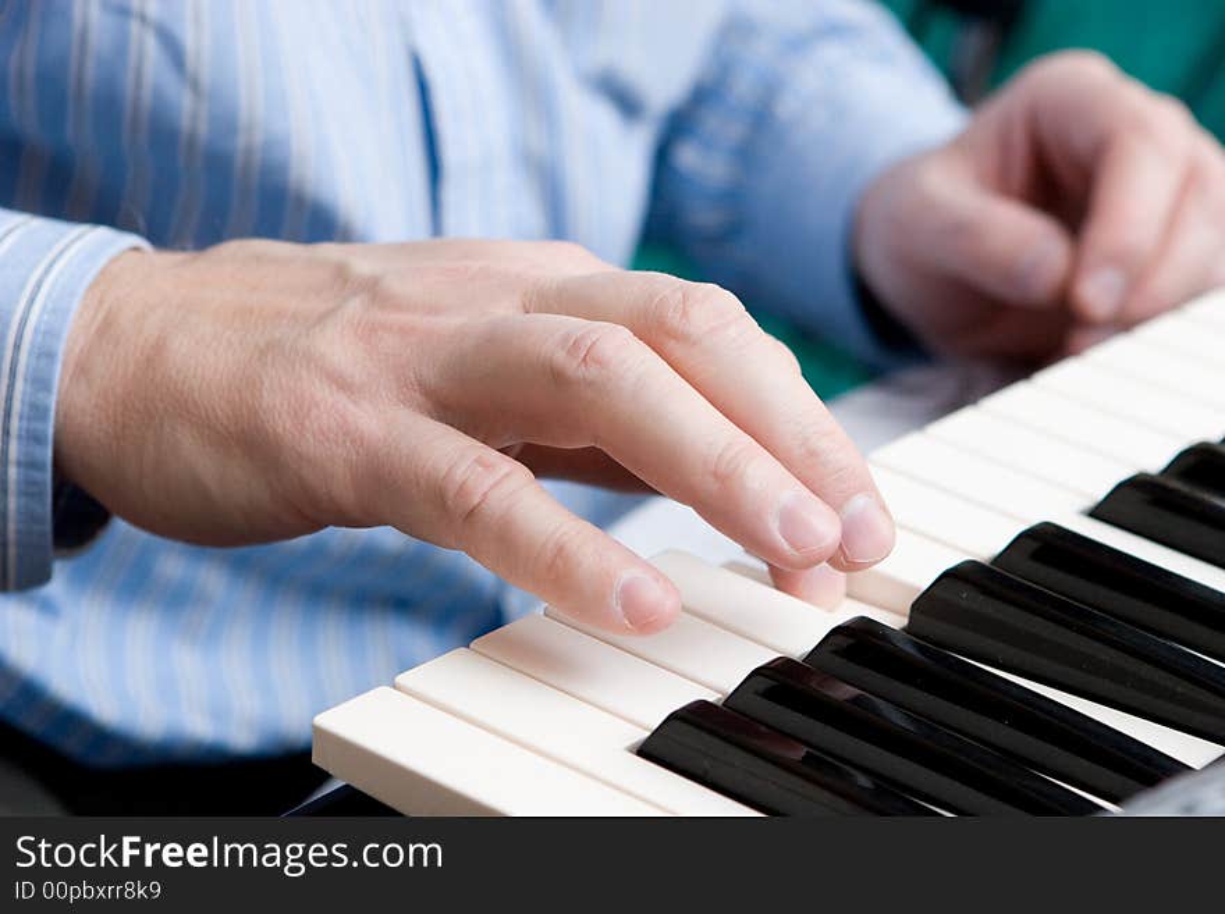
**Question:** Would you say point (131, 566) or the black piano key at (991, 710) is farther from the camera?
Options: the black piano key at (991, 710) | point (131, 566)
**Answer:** point (131, 566)

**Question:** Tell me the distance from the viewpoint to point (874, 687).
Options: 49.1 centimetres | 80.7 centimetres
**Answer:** 49.1 centimetres

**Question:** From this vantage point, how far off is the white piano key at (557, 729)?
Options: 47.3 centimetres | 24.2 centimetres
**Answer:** 47.3 centimetres

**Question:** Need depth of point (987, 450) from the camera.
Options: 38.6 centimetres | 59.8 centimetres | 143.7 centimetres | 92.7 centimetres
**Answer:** 59.8 centimetres

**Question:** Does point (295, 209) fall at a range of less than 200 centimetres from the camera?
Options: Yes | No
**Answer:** Yes

